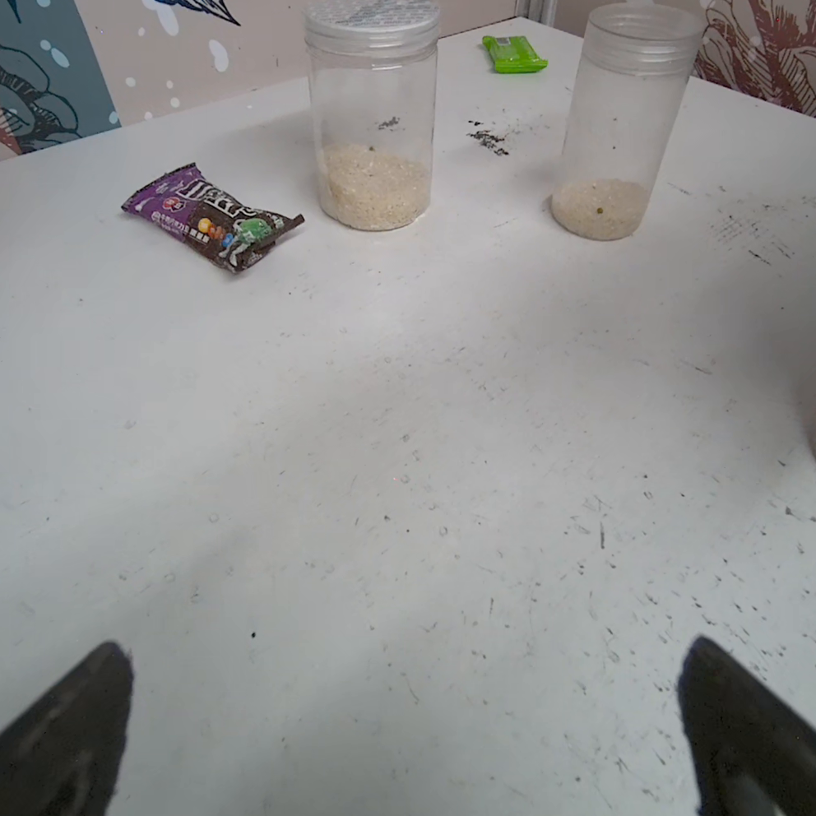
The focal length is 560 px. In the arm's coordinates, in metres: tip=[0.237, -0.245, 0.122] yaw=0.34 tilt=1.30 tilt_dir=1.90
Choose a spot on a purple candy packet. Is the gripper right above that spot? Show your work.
Purple candy packet: pixel (231, 231)
Where the gripper would land: (390, 812)
Offset right in the picture: about -0.104 m
Offset up in the picture: about 0.268 m
Picture right, in the arm's axes = (cos(yaw), sin(yaw)) = (cos(0.34), sin(0.34)) = (0.943, 0.333)
Picture up, in the arm's axes = (-sin(yaw), cos(yaw)) = (-0.333, 0.943)
Move = offset right * picture right + offset up * picture up = -0.104 * (0.943, 0.333) + 0.268 * (-0.333, 0.943) = (-0.187, 0.218) m
New position = tip + move = (0.237, -0.245) + (-0.187, 0.218) = (0.050, -0.027) m
Length of the move = sqrt((-0.187)^2 + 0.218^2) = 0.287 m
Lined up (within 0.02 m)? 0.287 >= 0.02, so no
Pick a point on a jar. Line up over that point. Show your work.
Jar: pixel (368, 33)
Where the gripper would land: (390, 812)
Offset right in the picture: about -0.017 m
Offset up in the picture: about 0.299 m
Picture right, in the arm's axes = (cos(yaw), sin(yaw)) = (cos(0.34), sin(0.34)) = (0.943, 0.333)
Picture up, in the arm's axes = (-sin(yaw), cos(yaw)) = (-0.333, 0.943)
Move = offset right * picture right + offset up * picture up = -0.017 * (0.943, 0.333) + 0.299 * (-0.333, 0.943) = (-0.116, 0.276) m
New position = tip + move = (0.237, -0.245) + (-0.116, 0.276) = (0.121, 0.031) m
Length of the move = sqrt((-0.116)^2 + 0.276^2) = 0.299 m
Lined up already (within 0.02 m)? 0.299 >= 0.02, so no
